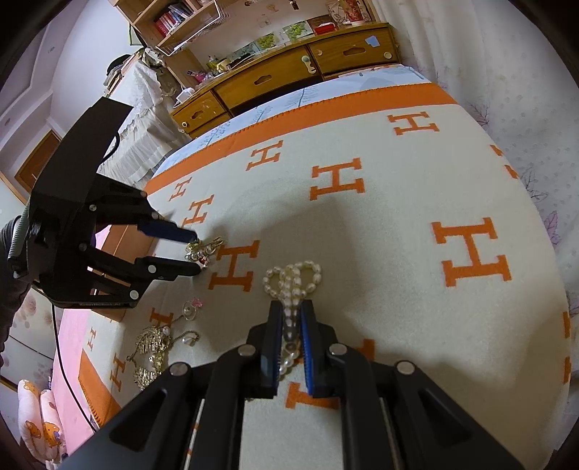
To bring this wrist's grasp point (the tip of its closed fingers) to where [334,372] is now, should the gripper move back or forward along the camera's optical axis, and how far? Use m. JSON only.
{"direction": "back", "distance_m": 0.060}

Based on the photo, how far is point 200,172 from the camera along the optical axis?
32.2 centimetres

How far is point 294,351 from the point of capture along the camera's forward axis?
0.117 m

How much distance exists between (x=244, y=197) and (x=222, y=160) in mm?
127

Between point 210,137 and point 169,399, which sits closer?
point 169,399

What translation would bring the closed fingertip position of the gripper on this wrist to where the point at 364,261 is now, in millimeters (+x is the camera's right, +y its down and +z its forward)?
(44, -29, 1)

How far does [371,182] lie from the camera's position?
0.158 meters

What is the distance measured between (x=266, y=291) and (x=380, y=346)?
8.1cm

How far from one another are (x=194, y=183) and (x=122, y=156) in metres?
1.464

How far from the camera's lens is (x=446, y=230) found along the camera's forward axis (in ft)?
0.370

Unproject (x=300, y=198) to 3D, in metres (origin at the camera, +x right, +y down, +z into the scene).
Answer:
(0.009, -0.043, 0.183)

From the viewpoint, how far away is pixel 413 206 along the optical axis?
0.132 m

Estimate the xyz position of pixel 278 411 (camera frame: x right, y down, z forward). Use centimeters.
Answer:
(-0.7, 9.4, 10.3)

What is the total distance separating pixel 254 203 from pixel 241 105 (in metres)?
0.983

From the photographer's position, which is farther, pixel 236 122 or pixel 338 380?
pixel 236 122

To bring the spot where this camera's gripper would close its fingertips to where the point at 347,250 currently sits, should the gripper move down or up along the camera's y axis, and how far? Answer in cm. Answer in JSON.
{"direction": "up", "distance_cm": 3.6}

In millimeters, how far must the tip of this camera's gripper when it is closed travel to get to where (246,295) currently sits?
43

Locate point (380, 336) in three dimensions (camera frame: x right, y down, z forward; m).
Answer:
(0.047, 0.046, 0.104)

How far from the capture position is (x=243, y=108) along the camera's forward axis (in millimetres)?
921

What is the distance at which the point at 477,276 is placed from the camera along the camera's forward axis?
0.297 ft

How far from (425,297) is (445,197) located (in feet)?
0.241

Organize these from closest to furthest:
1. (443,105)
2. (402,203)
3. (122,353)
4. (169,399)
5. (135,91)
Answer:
(169,399) → (402,203) → (443,105) → (122,353) → (135,91)

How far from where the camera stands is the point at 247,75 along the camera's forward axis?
2.449 ft

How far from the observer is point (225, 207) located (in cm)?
22.8

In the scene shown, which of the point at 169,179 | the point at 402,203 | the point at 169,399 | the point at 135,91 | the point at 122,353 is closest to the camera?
the point at 169,399

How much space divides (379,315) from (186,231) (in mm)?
179

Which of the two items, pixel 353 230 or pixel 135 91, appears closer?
pixel 353 230
